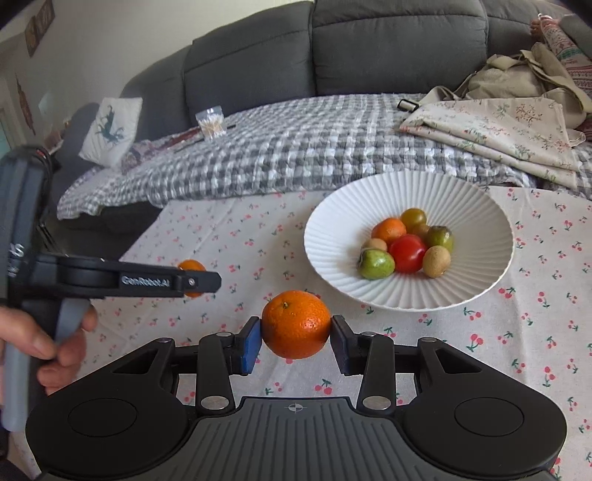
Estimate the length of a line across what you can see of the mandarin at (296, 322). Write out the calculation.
Actual size ≈ 3.4 cm
Opposite edges: (296, 290), (296, 359)
Size in pixels = 359 - 290 = 69 px
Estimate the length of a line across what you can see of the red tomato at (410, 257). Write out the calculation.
Actual size ≈ 3.6 cm
Opposite edges: (402, 235), (416, 272)
Size in pixels = √((416 - 402)² + (272 - 235)²) = 40 px
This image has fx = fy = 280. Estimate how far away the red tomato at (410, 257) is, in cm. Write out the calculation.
Depth = focal length · actual size / size in pixels = 280 · 3.6 / 40 = 25.2 cm
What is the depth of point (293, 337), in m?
0.12
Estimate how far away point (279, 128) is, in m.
0.53
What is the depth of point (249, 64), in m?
0.82
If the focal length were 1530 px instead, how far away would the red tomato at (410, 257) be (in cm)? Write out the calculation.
Depth = focal length · actual size / size in pixels = 1530 · 3.6 / 40 = 137.7 cm
